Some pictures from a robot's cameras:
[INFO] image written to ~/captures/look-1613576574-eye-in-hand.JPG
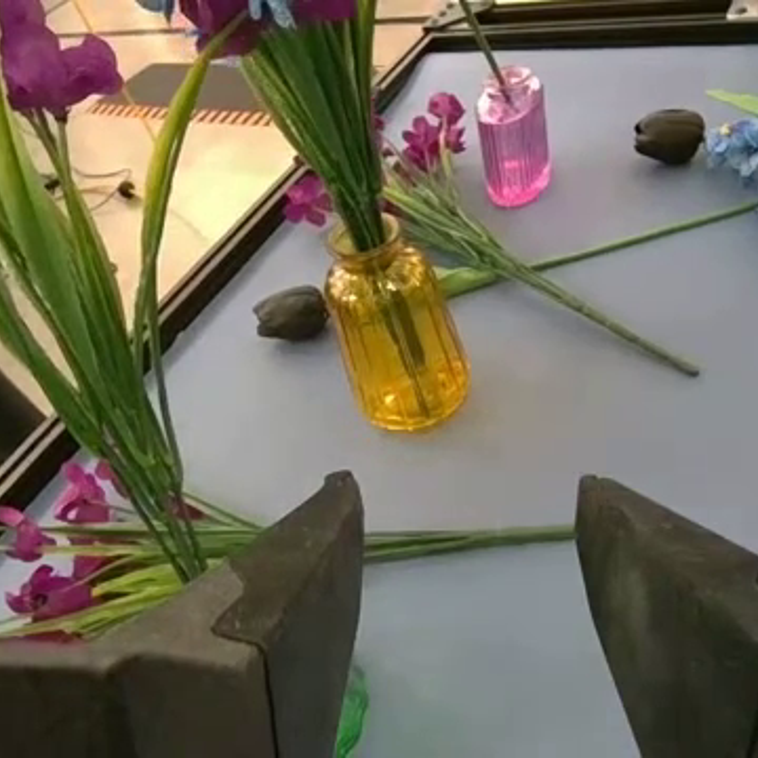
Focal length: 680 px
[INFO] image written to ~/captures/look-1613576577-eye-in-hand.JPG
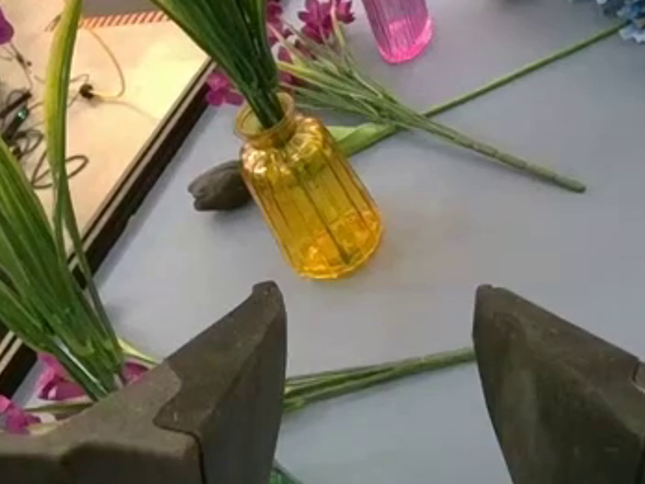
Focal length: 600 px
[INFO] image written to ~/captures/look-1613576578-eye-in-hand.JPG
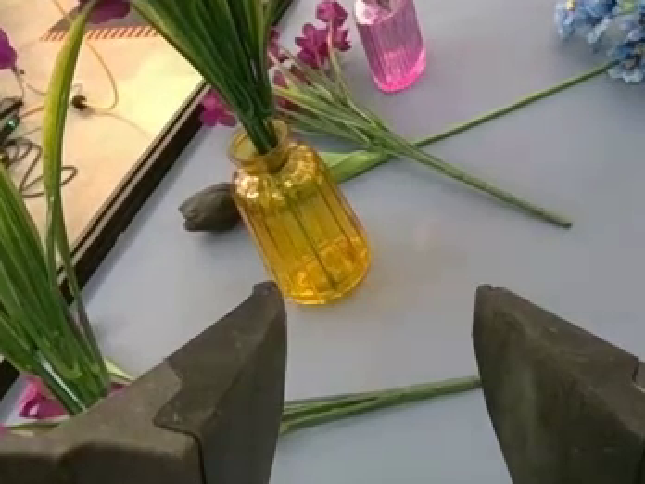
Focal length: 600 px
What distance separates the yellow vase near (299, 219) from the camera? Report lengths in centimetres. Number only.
33.3

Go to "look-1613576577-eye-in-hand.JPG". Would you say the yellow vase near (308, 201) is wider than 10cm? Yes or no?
No

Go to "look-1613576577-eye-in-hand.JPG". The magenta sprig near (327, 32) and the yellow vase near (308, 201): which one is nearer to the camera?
yellow vase

